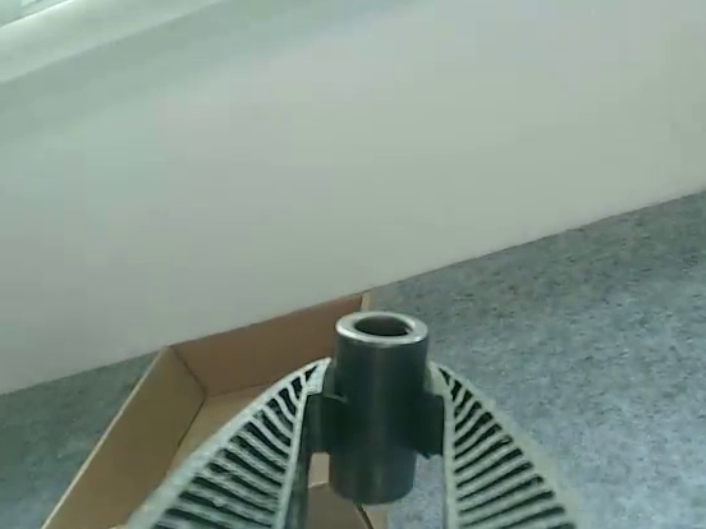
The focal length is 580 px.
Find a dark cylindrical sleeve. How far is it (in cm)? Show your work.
Position in the image: (379, 427)
Edges: (372, 502), (382, 313)
Span in pixels = sqrt((382 - 372)^2 + (502 - 313)^2) = 189 px
Physical span: about 3.8 cm
Distance from the camera = focal length * physical span / span in pixels = 580 * 3.8 / 189 = 11.7 cm
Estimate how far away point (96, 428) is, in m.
0.434
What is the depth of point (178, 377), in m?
0.391
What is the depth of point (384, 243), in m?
0.471
